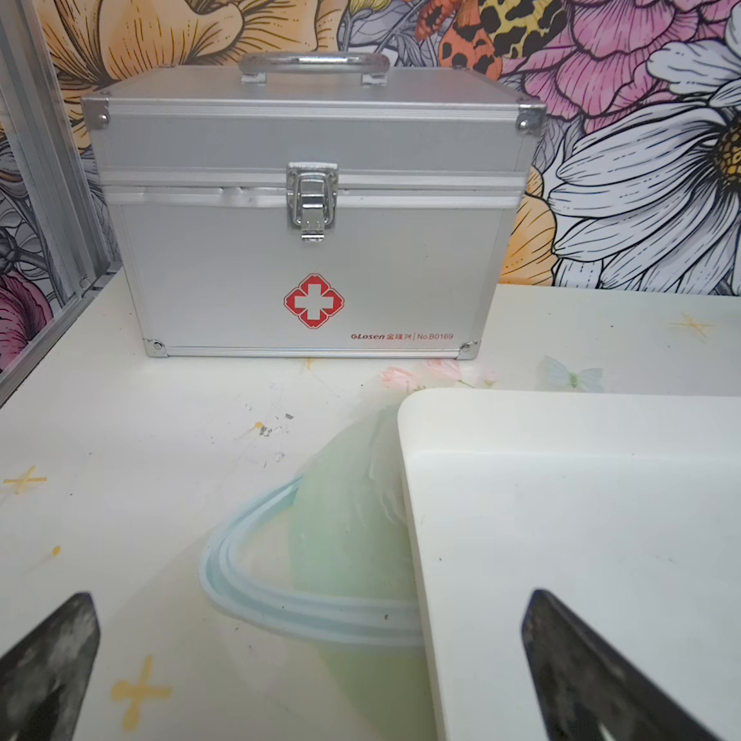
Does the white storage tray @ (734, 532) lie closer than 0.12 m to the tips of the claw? no
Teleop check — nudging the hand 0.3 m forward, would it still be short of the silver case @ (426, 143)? no
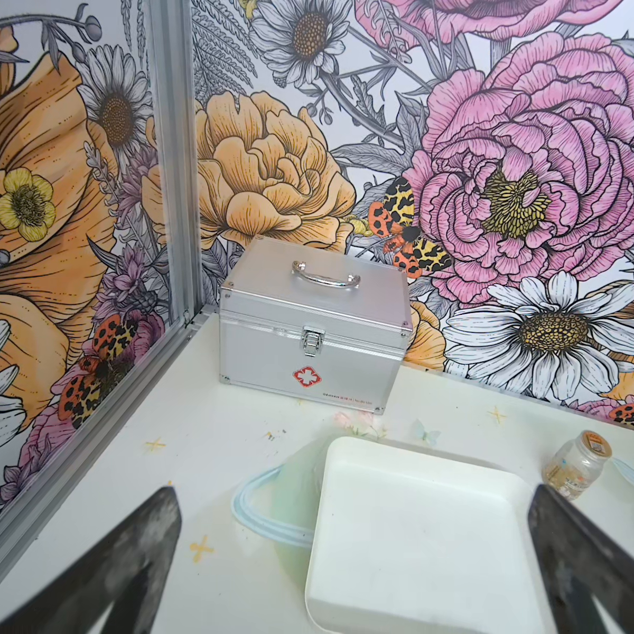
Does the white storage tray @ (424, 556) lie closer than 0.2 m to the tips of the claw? no
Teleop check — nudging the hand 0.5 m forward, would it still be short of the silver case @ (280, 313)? no
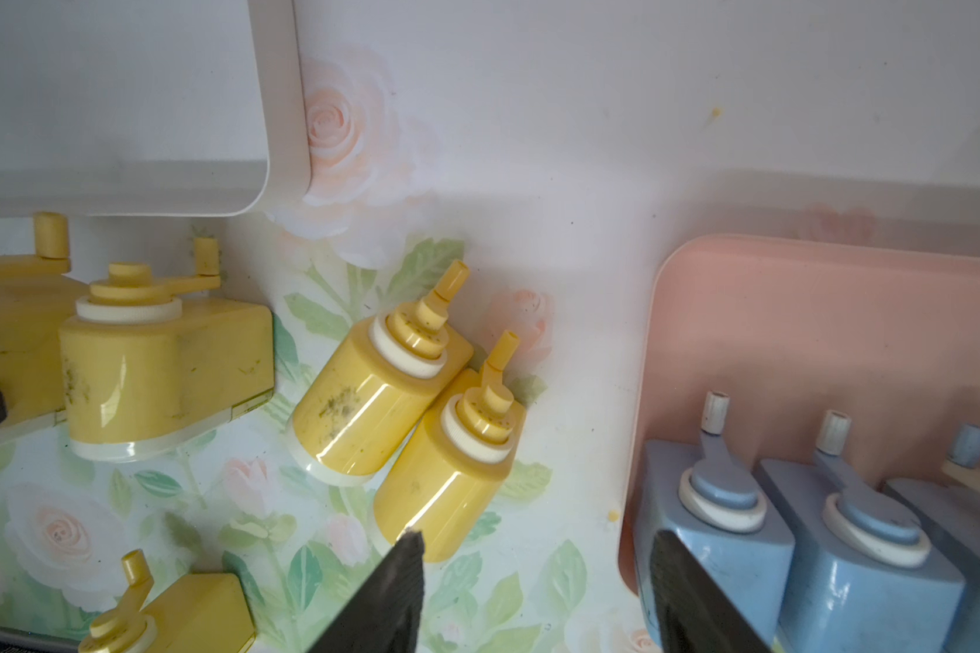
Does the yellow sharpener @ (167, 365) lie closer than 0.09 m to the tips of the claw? no
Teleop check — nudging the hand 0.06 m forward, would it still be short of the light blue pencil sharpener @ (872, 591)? no
